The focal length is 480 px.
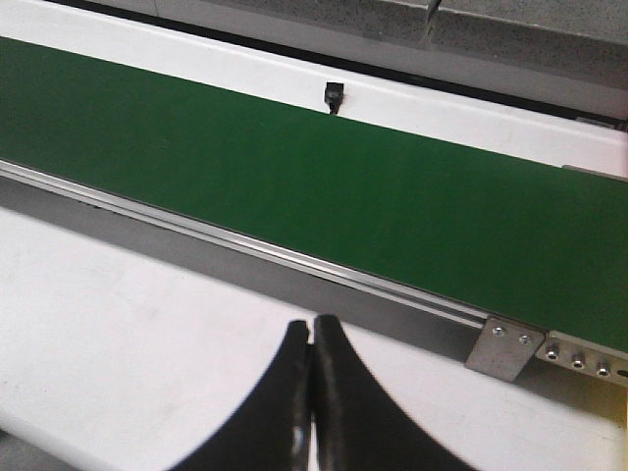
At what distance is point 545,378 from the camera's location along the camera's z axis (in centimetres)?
33.8

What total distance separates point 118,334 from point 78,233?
0.11 meters

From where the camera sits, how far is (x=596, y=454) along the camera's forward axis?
12.07 inches

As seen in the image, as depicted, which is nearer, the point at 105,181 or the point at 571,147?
the point at 105,181

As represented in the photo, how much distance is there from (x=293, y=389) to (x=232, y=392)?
27.3 centimetres

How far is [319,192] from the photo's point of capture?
36.0 centimetres

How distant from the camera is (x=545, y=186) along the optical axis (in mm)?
363

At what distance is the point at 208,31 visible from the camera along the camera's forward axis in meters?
0.64

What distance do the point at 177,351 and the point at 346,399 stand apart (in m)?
0.30

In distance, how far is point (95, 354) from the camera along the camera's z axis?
353mm

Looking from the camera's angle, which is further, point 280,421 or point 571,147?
point 571,147

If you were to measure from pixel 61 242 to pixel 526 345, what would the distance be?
1.219 ft

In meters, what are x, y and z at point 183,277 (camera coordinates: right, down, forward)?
(-0.103, 0.043, 0.394)

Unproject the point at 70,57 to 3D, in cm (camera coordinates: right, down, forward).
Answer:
(-23.9, -16.6, 48.4)

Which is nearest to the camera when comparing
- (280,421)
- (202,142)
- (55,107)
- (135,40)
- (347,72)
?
(280,421)

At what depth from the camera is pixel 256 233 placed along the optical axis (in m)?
0.33

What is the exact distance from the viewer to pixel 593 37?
1.474 feet
